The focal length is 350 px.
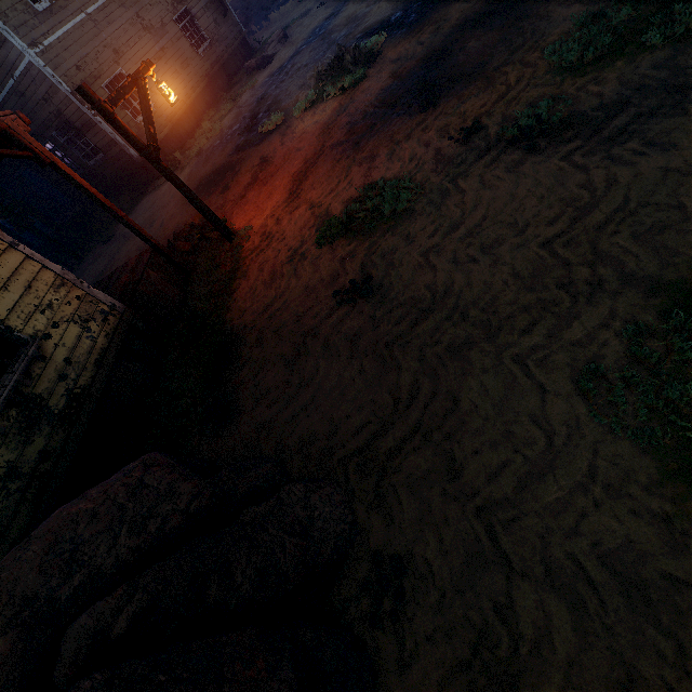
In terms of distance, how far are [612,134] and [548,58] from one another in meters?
2.25

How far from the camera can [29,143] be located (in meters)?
5.50

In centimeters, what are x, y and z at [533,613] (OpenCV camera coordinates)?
(124, 177, 229)

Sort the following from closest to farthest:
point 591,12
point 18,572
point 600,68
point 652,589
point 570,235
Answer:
point 652,589, point 18,572, point 570,235, point 600,68, point 591,12

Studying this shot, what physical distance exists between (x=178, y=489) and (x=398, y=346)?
2.60 m

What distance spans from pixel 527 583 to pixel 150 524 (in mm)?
2863

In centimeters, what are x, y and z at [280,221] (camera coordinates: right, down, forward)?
(-137, -261, 724)

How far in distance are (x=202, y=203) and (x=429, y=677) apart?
312 inches

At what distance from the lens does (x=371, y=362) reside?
4066 millimetres

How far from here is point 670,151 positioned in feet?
11.6

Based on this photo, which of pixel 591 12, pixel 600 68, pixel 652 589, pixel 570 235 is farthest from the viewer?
pixel 591 12

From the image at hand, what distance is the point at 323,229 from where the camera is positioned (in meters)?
5.97

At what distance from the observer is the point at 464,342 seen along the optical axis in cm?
361

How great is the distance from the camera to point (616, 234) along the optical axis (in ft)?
11.1

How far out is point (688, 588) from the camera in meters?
2.03

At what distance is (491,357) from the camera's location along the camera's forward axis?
3.36 meters

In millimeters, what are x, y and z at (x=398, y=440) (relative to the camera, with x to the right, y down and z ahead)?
(514, 927, 3389)

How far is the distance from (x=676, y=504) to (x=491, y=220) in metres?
3.32

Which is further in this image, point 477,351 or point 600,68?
point 600,68

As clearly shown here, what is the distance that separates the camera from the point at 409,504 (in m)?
3.04

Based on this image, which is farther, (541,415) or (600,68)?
(600,68)

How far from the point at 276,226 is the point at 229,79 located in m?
17.5

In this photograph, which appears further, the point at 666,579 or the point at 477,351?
the point at 477,351
